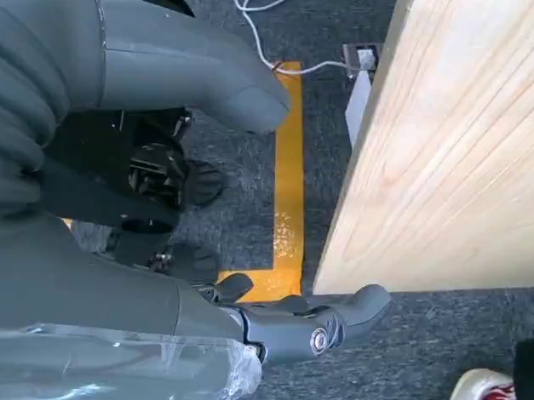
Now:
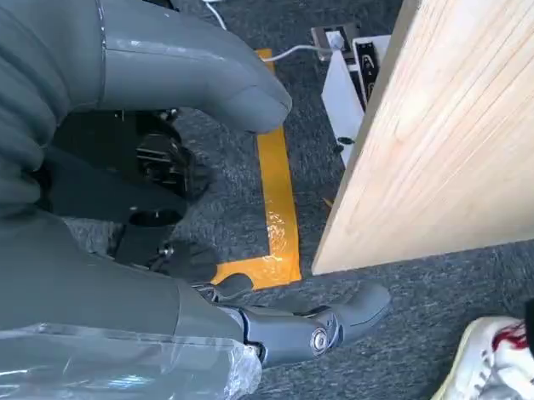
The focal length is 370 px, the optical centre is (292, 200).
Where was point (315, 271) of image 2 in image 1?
[315, 291]
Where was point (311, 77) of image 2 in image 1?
[337, 94]
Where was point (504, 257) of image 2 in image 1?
[517, 301]
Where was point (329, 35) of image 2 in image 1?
[360, 53]
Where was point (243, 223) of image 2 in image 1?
[249, 233]
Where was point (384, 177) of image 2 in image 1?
[379, 211]
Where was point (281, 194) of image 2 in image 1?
[292, 208]
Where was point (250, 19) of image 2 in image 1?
[284, 31]
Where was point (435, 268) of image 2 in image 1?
[441, 304]
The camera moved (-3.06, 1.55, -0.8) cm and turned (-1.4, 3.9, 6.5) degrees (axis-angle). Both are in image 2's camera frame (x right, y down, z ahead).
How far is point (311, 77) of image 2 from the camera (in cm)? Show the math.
In image 1: (337, 94)
Lens distortion: small
Without the rotation = (337, 94) rotated by (1.4, -3.9, -6.5) degrees = (299, 82)
Shift in x = 299 - 311 = -12 px
Pixels from centre = 299 - 292 = 7 px
Depth = (focal length * move right - pixels from centre * move ahead) / shift = (370 * (-3.06) - 7 * (-0.8)) / (-12) = (-1132.2 - (-5.6)) / (-12) = -1126.6 / (-12) = 93.9 cm
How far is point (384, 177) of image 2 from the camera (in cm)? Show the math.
In image 1: (379, 211)
Lens distortion: small
Without the rotation = (379, 211) rotated by (1.4, -3.9, -6.5) degrees = (353, 194)
Shift in x = 353 - 384 = -31 px
Pixels from centre = 353 - 292 = 61 px
Depth = (focal length * move right - pixels from centre * move ahead) / shift = (370 * (-3.06) - 61 * (-0.8)) / (-31) = (-1132.2 - (-48.8)) / (-31) = -1083.4 / (-31) = 34.9 cm
